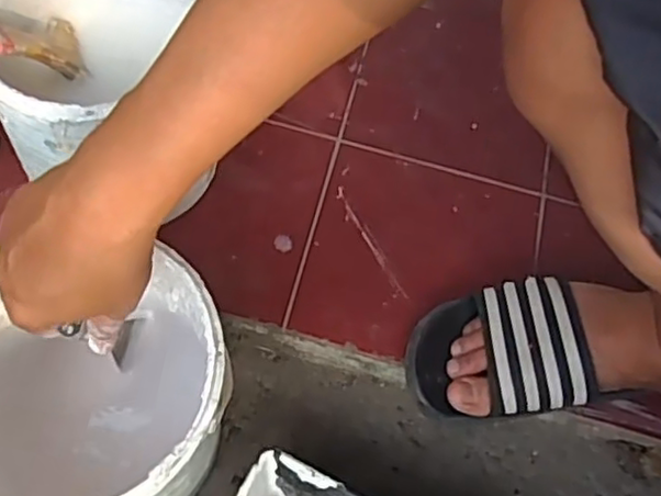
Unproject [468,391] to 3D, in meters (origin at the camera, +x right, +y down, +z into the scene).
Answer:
(0.105, 0.110, 0.568)

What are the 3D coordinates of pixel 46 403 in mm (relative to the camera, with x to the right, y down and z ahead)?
(-218, 117, 538)

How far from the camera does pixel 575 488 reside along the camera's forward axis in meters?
0.62

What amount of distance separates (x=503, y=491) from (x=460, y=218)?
0.24 meters

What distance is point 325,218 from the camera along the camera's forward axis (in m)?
0.65

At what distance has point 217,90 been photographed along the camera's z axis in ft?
1.00

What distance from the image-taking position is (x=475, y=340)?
0.58m

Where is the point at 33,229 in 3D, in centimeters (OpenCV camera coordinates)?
(-14.9, -1.0, 34.7)

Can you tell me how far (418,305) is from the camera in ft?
2.05

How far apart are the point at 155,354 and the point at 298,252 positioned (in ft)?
0.49

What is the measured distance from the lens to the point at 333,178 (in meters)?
0.67

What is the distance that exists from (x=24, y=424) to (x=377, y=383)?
0.29 meters

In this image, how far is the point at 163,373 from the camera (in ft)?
1.92

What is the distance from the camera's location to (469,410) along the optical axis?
56.5cm

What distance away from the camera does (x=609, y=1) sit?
0.23m
